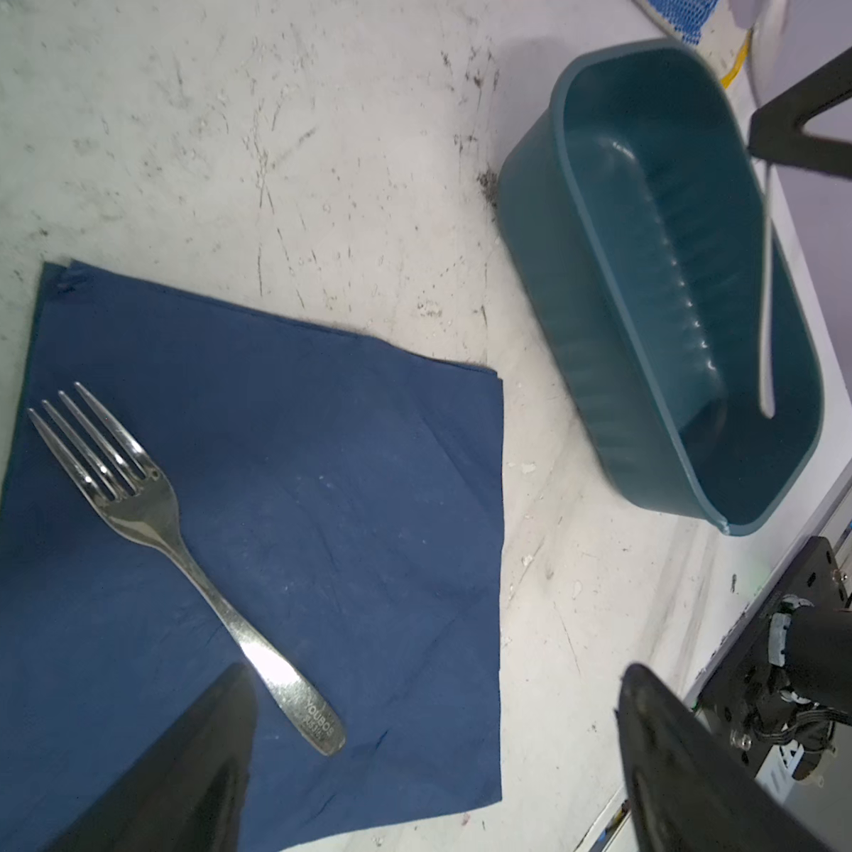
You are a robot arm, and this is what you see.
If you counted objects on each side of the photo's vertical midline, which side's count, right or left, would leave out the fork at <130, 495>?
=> Right.
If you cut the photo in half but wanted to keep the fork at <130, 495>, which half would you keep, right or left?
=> Left.
